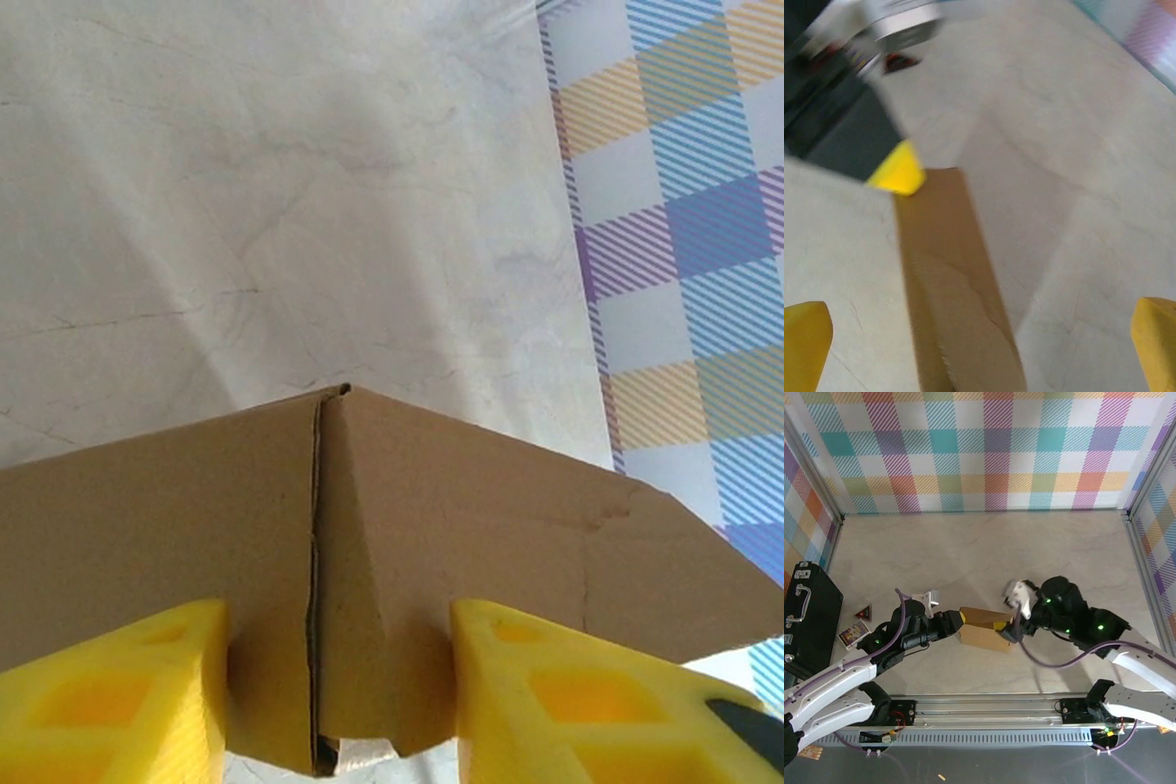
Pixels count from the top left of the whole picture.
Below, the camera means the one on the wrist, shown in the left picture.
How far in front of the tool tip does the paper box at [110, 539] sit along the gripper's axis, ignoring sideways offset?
The paper box at [110, 539]: 3.2cm.

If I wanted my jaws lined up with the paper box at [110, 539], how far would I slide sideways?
It's 4.4cm to the left.

